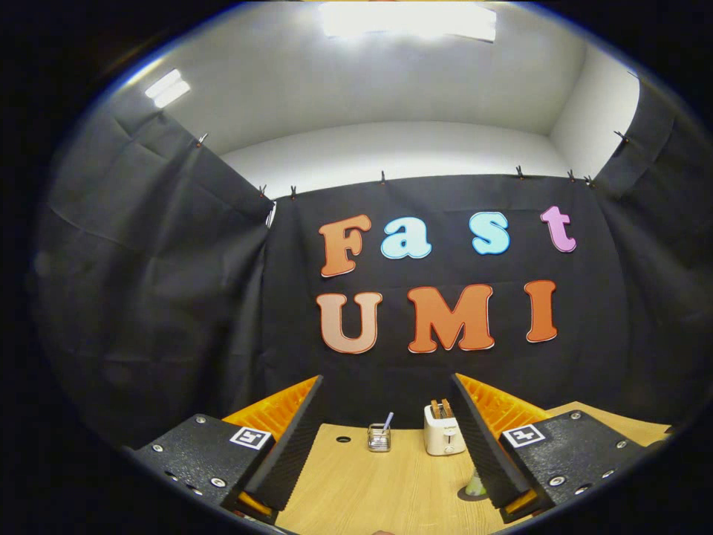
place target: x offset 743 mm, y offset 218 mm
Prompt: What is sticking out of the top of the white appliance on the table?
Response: Brown toast slices

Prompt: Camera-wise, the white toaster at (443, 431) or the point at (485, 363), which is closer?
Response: the white toaster at (443, 431)

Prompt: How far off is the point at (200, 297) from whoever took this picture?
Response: 738mm

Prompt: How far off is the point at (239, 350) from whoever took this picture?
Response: 846mm

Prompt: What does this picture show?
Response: A wide-angle view past two gripper fingers shows a wooden table with a few small items in front of a black cloth backdrop with colourful letters.

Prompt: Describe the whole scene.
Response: A gripper with two dark and orange fingers reaches over a light wooden table that holds a white toaster and a small clear container. Behind the table, black cloth hangs on the walls with large colourful letters spelling "Fast UMI". Bright lights shine from the white ceiling above.

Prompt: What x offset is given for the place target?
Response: 743 mm

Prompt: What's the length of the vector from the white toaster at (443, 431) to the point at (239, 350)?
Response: 797mm

